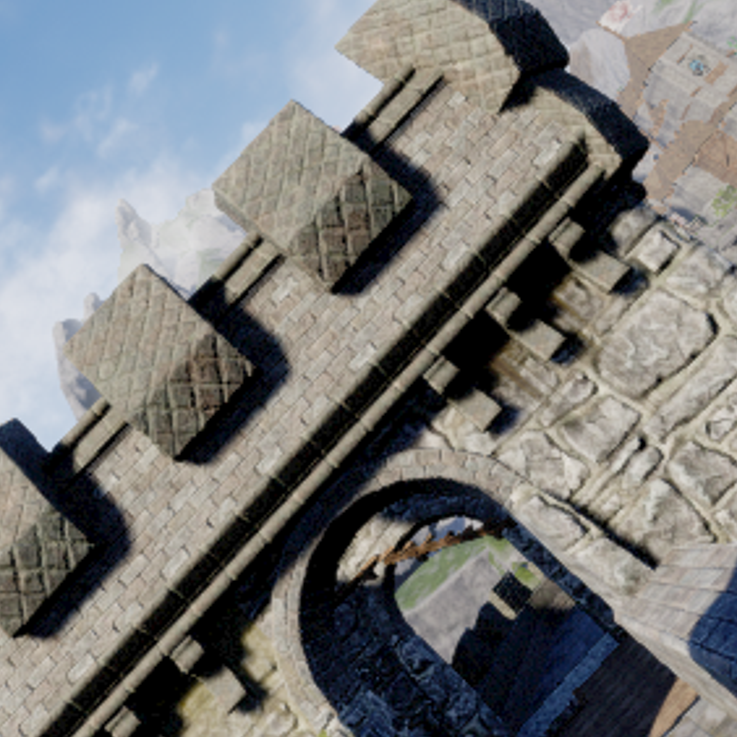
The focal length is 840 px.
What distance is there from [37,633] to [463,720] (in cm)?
948

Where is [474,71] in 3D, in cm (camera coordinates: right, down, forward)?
(112, -331, 939)

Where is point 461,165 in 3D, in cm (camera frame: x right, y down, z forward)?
(97, -226, 939)

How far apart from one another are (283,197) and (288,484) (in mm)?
3117

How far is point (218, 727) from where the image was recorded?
8.91m

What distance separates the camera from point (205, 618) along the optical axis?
885cm

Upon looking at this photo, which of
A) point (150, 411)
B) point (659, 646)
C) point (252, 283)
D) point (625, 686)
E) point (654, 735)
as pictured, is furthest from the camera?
point (625, 686)

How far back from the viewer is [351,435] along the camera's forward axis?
898 centimetres

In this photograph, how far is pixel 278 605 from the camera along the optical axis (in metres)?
9.02

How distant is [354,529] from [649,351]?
416 cm

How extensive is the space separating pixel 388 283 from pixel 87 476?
13.1 ft

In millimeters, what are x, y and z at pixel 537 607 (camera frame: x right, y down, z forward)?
(4833, 7081, 26084)

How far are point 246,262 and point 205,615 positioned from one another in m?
3.92

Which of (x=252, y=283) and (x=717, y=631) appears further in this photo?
(x=252, y=283)

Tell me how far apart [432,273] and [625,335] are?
2.13 meters

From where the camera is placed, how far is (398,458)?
9.20m

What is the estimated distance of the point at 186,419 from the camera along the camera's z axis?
8811mm

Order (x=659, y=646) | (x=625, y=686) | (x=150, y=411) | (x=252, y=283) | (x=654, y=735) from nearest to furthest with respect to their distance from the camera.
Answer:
(x=659, y=646) → (x=150, y=411) → (x=252, y=283) → (x=654, y=735) → (x=625, y=686)

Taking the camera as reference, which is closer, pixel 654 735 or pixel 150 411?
pixel 150 411

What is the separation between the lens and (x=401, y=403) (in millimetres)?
9158

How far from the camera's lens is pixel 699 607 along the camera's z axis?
614cm

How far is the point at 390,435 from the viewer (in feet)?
30.7
